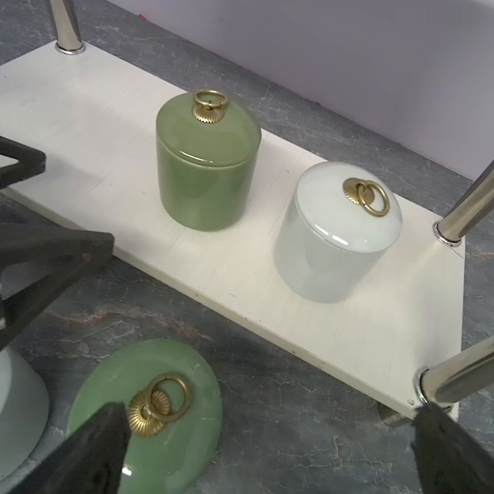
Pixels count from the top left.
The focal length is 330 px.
Input: Judging by the camera image, is 'the gripper is not to the right of the green canister' false or true?
Output: False.
Input: If a rail moved the gripper sideways until it reached the green canister, would it carry the gripper left or right in the camera image?
Output: Left.
